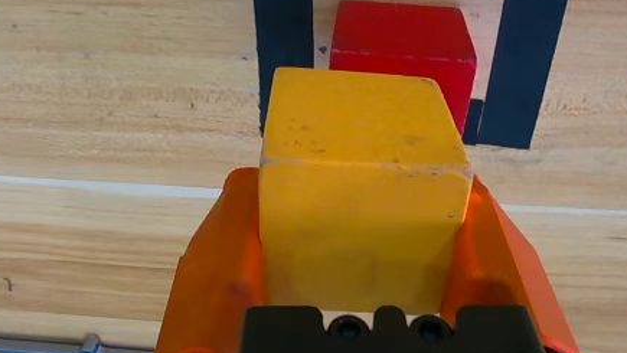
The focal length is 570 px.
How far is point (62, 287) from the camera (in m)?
0.283
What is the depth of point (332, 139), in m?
0.119
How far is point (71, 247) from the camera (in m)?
0.266
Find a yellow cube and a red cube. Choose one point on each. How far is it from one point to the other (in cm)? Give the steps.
Yellow cube: at (365, 189), depth ~ 11.6 cm
Red cube: at (404, 51), depth ~ 15.6 cm
Gap across the image ~ 3.8 cm
Depth gap = 15.6 - 11.6 = 4.0 cm
Total distance = sqrt(gap across the image**2 + depth gap**2) = sqrt(3.8**2 + 4.0**2) = 5.5 cm
